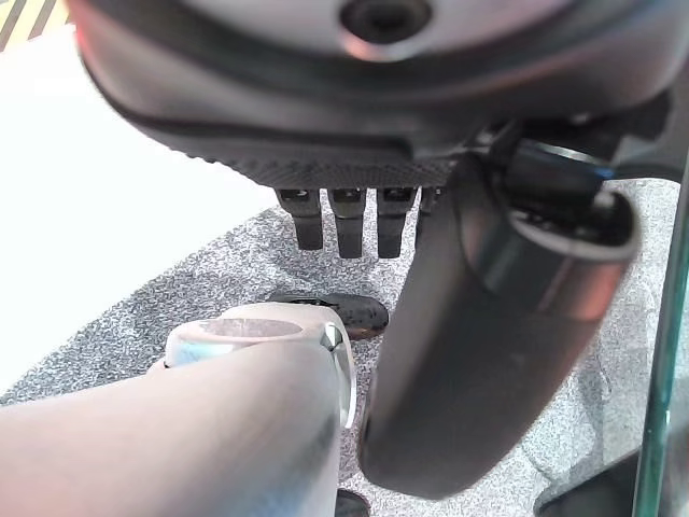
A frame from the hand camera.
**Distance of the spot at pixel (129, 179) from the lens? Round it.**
19 inches

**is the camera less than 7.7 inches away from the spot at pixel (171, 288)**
no

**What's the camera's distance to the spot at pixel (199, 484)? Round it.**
3 inches

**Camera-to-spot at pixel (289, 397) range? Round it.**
5 inches

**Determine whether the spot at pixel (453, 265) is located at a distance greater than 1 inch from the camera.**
yes

